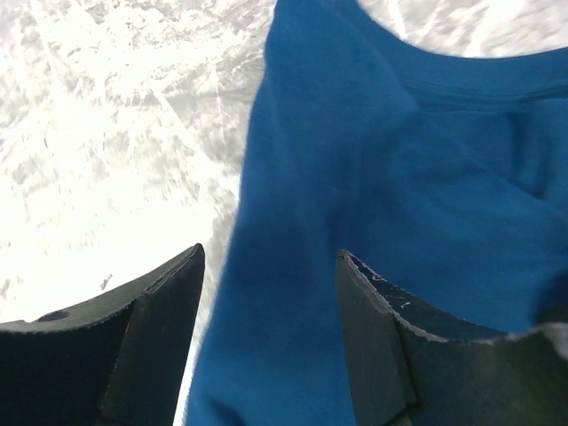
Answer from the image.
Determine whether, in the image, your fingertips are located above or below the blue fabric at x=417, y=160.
below
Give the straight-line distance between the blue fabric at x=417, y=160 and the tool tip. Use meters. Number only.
0.110
